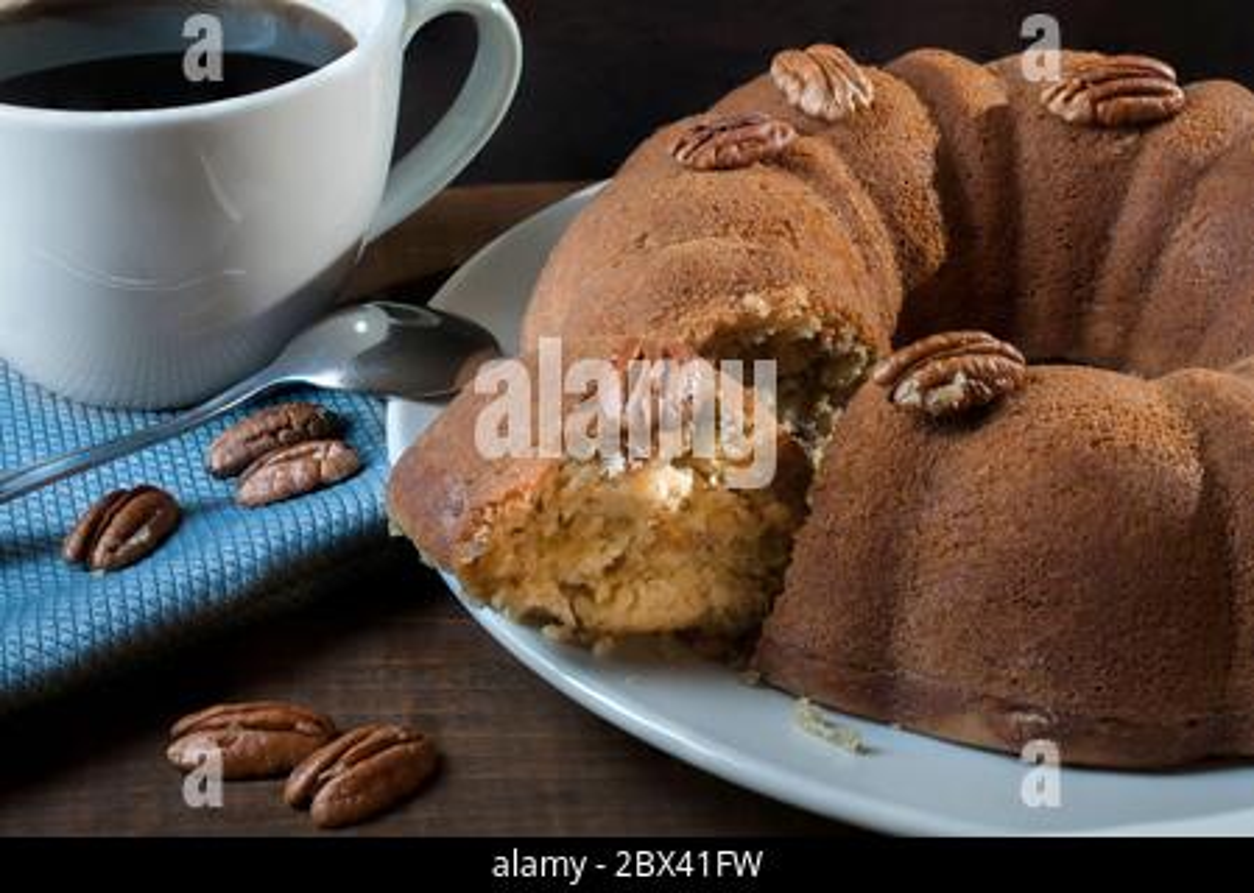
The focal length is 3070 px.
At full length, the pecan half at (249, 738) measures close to 3 cm.
